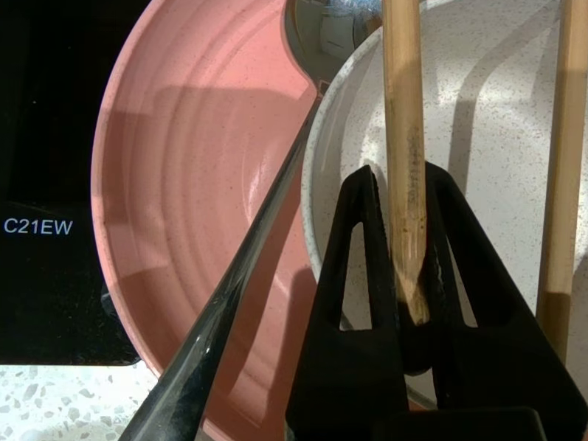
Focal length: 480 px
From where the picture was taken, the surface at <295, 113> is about 7.0 inches away.
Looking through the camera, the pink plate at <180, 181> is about 6.6 inches away.
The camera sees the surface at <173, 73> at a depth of 6.5 inches.
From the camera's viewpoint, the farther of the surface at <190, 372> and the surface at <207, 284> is the surface at <207, 284>.
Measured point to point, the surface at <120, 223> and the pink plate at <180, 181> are 1.0 inches apart.
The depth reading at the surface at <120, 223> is 6.0 inches.
